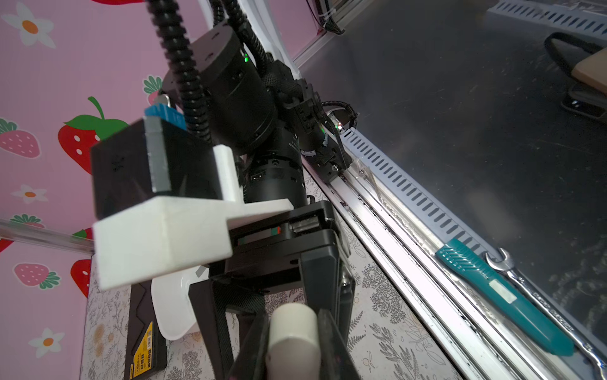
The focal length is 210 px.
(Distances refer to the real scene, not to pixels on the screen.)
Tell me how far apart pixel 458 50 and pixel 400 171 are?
27.5cm

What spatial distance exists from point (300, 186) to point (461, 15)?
22.63 inches

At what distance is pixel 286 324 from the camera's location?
0.08 metres

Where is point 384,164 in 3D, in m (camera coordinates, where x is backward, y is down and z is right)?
(-0.396, -0.061, 0.167)

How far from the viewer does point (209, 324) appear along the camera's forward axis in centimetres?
12.7

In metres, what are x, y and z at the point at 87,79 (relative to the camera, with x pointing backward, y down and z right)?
(-0.464, -0.245, -0.455)

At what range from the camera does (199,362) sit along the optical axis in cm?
39.7

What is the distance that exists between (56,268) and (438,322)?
0.97 m

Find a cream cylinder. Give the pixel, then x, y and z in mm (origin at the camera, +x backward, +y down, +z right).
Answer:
[292, 332], at (-81, 47, -1)

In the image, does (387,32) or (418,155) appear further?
(387,32)

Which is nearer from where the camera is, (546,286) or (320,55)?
(546,286)

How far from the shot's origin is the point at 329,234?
118 millimetres

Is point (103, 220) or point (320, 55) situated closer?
point (103, 220)

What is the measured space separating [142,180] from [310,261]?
8.2 centimetres

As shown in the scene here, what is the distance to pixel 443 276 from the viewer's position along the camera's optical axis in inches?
11.62

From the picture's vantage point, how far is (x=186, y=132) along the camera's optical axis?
0.08 m

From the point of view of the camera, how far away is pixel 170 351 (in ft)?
1.42

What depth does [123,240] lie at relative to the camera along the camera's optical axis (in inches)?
2.49
